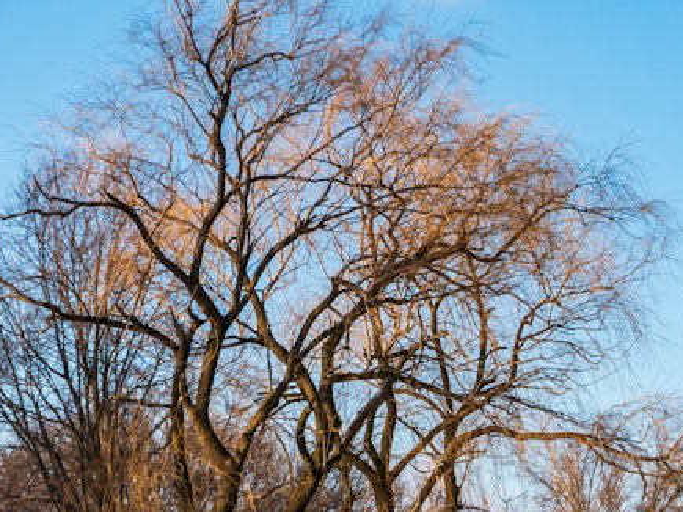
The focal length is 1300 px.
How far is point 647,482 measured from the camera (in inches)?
455

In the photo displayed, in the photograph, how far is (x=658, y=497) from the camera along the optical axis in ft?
39.5

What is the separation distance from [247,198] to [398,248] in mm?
1453

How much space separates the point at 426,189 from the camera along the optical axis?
11644 millimetres

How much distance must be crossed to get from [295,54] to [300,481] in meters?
3.85

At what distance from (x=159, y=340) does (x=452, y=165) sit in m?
3.15

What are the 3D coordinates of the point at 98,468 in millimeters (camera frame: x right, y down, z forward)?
(-2438, 2132, 13008)

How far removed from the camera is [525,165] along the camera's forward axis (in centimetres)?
1215

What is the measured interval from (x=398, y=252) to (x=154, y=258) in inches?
91.8

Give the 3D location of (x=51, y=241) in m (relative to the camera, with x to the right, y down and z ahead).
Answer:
(-3.40, -0.17, 15.23)

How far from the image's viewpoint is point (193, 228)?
39.8 ft

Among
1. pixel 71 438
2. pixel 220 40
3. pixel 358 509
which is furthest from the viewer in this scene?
pixel 71 438

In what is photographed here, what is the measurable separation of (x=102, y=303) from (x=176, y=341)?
0.98 metres

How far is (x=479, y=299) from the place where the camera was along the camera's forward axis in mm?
11947

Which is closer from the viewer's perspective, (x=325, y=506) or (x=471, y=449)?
(x=471, y=449)

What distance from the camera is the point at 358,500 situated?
566 inches

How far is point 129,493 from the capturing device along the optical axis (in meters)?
12.2

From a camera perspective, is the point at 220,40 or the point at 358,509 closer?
the point at 220,40

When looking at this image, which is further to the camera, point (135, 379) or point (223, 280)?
point (135, 379)

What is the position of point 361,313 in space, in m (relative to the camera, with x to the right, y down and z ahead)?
(0.19, 0.53, 12.08)

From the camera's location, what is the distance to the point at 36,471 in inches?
816

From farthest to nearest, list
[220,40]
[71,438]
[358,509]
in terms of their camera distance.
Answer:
[71,438]
[358,509]
[220,40]

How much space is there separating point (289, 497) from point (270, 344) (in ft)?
4.81
